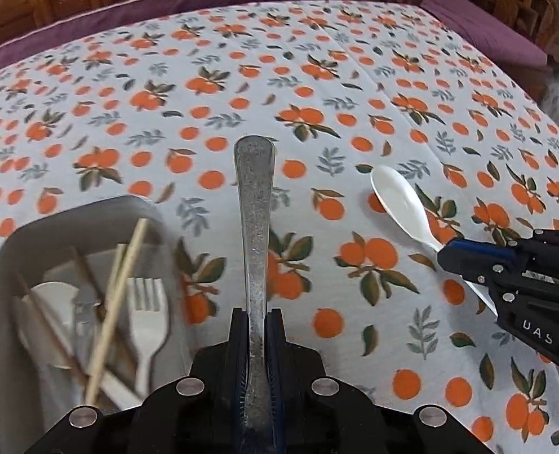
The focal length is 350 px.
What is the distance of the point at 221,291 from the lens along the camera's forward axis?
0.231 metres

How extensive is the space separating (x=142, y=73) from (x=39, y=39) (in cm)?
77.0

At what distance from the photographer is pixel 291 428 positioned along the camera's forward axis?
0.230ft

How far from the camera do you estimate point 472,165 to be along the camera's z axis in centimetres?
31.8

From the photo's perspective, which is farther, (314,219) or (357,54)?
(357,54)

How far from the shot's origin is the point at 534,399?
18.5 centimetres

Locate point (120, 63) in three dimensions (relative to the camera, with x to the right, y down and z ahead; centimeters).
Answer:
(-21.8, -23.0, 40.8)

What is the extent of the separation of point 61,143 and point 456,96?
1.588ft

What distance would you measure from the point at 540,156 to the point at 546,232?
23.0 cm

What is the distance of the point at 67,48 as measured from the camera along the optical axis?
18.03 inches

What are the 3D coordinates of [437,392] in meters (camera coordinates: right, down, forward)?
(0.106, 0.108, 0.194)

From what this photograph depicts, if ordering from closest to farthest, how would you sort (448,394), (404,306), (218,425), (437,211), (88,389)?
(218,425)
(88,389)
(448,394)
(404,306)
(437,211)

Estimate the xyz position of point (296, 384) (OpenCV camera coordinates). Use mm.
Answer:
(5, 41, 84)

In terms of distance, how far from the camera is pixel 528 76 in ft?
2.861

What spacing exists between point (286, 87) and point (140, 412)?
0.368 metres

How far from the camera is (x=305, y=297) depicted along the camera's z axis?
23.2cm

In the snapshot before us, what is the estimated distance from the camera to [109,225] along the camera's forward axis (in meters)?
0.219

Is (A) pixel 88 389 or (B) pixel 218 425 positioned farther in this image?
(A) pixel 88 389

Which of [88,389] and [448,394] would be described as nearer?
[88,389]

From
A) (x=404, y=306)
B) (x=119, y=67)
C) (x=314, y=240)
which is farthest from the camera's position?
(x=119, y=67)

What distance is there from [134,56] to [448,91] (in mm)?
436

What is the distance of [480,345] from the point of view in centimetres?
21.2

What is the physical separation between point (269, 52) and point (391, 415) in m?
0.449
